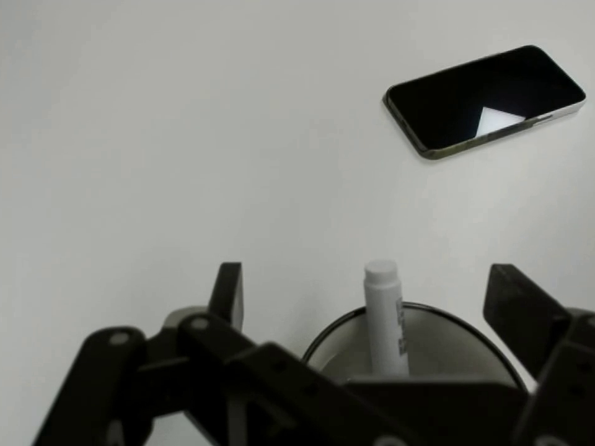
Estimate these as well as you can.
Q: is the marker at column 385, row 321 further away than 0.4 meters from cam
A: no
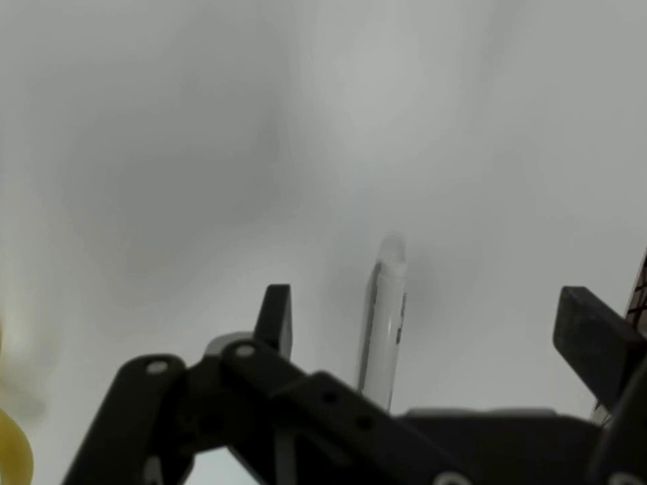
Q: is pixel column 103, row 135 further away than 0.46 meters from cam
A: no
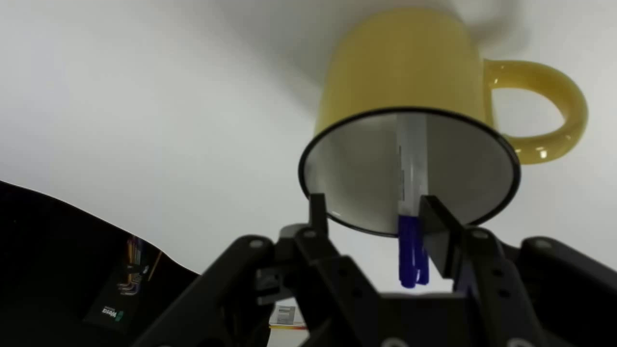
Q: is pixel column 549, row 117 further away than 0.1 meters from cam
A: yes
